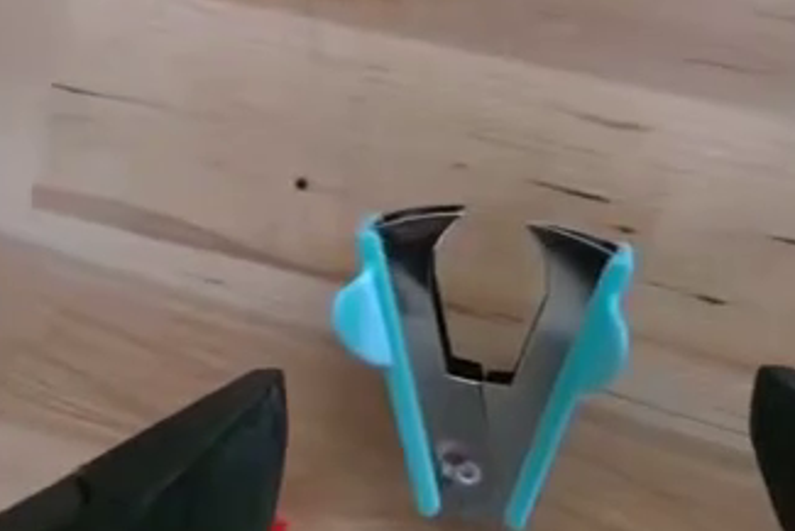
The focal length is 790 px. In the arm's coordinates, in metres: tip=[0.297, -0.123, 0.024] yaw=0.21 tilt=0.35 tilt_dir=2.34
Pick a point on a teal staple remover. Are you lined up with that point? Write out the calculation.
Teal staple remover: pixel (483, 419)
Spot straight below the gripper: (543, 372)
Error right in the picture ≈ -0.010 m
Error up in the picture ≈ -0.009 m
Picture right, in the arm's axes = (cos(yaw), sin(yaw)) = (cos(0.21), sin(0.21)) = (0.978, 0.208)
Picture up, in the arm's axes = (-sin(yaw), cos(yaw)) = (-0.208, 0.978)
Move = error right · picture right + error up · picture up = -0.010 · (0.978, 0.208) + (-0.009) · (-0.208, 0.978) = (-0.008, -0.011) m
Goal = tip + move = (0.297, -0.123) + (-0.008, -0.011) = (0.289, -0.134) m
Length of the move = √((-0.008)² + (-0.011)²) = 0.014 m
Lined up (within 0.02 m)? 0.014 < 0.02, so yes
